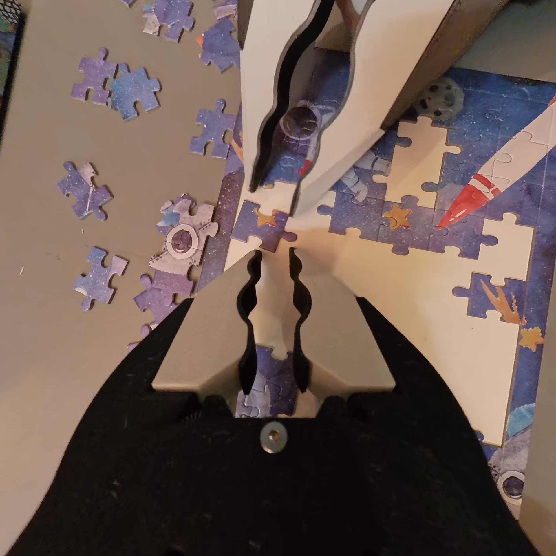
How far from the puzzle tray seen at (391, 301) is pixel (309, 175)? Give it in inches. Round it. about 4 inches
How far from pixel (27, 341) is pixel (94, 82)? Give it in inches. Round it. about 7 inches
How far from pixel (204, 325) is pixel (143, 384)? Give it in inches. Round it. about 1 inch
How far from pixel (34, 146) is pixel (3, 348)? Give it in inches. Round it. about 6 inches
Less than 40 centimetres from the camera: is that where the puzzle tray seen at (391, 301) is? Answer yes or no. yes
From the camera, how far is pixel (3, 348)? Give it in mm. about 158 millimetres
